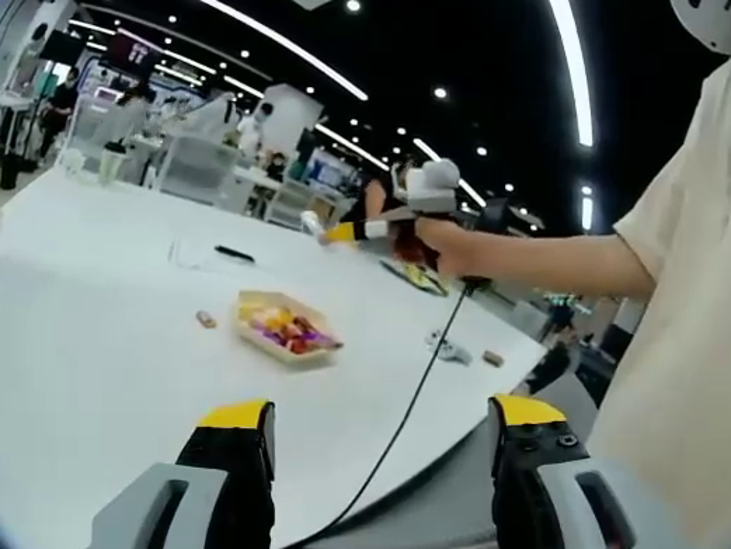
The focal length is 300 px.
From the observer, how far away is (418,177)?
0.387m

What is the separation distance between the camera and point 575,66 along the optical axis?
4.078ft

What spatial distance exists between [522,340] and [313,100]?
213.45 inches

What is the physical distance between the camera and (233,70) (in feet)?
14.763

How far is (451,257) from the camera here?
0.372 m

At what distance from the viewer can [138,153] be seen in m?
1.894

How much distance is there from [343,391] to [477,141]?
4558mm

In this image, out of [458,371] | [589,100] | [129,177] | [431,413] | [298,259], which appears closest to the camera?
[431,413]

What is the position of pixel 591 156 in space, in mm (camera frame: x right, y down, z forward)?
(2757, -1416, 2643)

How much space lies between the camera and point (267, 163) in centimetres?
435.2

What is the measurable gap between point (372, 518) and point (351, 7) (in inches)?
122.39

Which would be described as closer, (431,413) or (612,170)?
(431,413)

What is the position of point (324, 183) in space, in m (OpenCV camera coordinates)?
(-0.747, -1.647, 5.192)

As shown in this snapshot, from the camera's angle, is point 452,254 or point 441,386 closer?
point 452,254

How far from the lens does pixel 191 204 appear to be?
996 millimetres

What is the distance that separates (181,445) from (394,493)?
0.252 meters

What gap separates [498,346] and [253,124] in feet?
13.650

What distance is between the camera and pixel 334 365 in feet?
1.719

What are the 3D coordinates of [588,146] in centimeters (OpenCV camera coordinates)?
(212.2, -119.8, 204.6)

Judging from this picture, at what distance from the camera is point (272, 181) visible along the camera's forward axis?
3.372 meters

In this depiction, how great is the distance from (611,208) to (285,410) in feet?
16.158

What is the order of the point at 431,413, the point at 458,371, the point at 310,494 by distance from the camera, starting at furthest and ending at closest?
the point at 458,371 > the point at 431,413 > the point at 310,494

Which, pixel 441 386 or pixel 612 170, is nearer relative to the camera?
pixel 441 386
